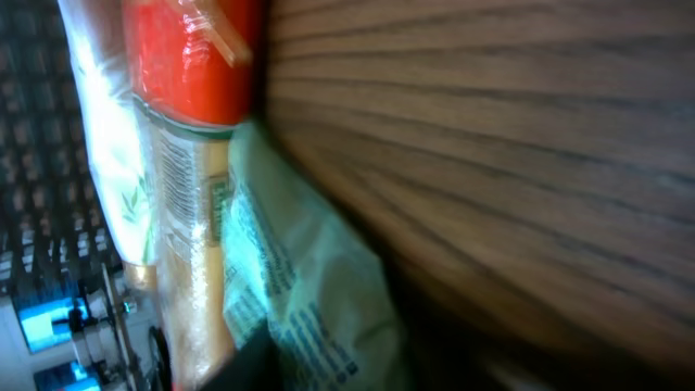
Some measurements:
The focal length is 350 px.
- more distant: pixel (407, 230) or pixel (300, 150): Pixel (300, 150)
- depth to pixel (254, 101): 15 cm
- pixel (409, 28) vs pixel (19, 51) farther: Pixel (19, 51)
